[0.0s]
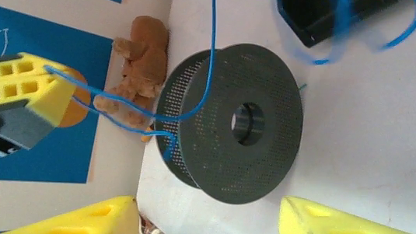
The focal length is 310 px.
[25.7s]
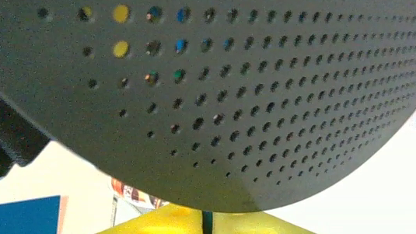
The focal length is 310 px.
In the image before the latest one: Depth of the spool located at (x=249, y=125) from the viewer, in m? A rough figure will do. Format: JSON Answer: {"answer_m": 0.42}
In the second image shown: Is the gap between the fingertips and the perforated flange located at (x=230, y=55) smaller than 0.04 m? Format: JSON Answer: {"answer": false}
